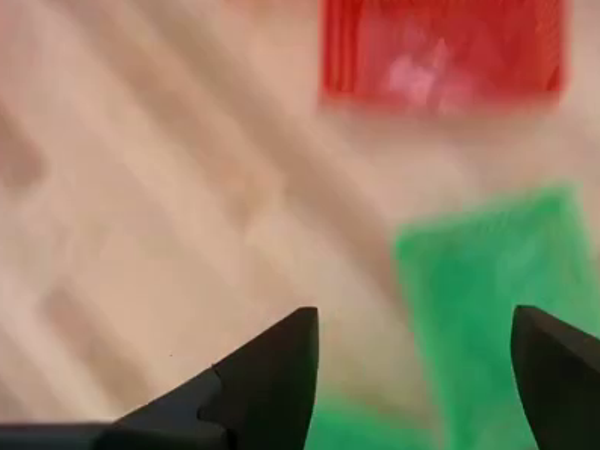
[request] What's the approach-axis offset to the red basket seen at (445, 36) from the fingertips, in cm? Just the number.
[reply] 29.6
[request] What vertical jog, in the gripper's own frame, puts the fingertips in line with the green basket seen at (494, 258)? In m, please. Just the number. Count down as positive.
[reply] 0.077
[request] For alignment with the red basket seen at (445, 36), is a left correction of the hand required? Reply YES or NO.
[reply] NO
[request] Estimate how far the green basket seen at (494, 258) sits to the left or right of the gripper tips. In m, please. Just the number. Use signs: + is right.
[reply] 0.080
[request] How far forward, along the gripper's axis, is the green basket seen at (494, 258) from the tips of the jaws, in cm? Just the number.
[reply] 22.6
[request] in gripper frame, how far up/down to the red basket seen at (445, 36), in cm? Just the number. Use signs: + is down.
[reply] -7.3
